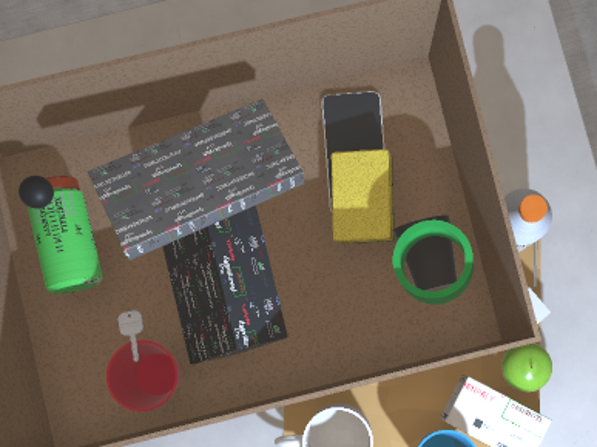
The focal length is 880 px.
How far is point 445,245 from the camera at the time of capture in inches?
41.96

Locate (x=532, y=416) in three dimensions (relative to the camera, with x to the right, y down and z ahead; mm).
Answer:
(284, 234, 1027)

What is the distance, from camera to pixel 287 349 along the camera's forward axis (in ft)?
3.698

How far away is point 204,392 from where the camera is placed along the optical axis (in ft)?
3.695

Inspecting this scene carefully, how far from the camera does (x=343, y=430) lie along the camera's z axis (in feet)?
3.626

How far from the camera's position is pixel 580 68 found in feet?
5.851

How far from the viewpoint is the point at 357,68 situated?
1157mm

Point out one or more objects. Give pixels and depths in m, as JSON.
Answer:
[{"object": "box", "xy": [225, 289], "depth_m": 0.977}, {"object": "mug", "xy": [333, 441], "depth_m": 1.104}, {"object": "ball", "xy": [36, 191], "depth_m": 1.070}]

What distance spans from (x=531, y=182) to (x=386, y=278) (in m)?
0.231

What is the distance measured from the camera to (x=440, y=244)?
1.063 metres

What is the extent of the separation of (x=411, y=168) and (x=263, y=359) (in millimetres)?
316

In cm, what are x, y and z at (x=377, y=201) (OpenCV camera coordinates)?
(9.9, -2.7, 109.4)

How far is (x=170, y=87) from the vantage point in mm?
1072
